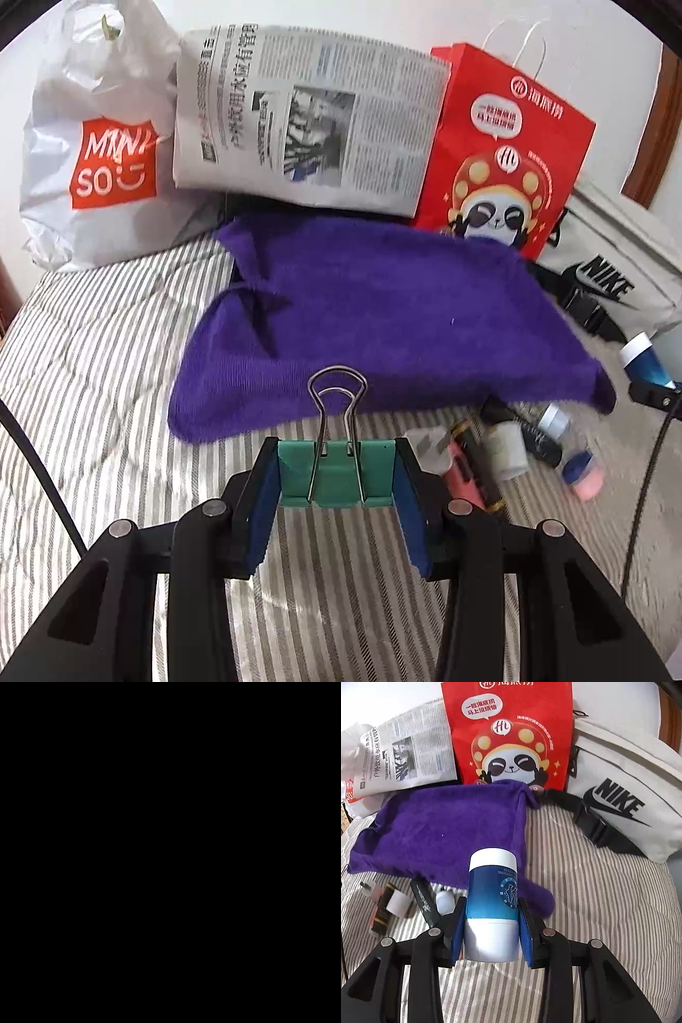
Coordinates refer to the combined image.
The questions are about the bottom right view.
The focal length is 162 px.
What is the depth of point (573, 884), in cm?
19.6
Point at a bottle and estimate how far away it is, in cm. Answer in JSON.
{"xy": [492, 908], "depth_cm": 9.1}
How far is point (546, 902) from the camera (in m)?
0.165
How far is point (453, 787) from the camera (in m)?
0.318
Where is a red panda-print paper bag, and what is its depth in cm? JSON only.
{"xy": [509, 734], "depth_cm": 22.4}
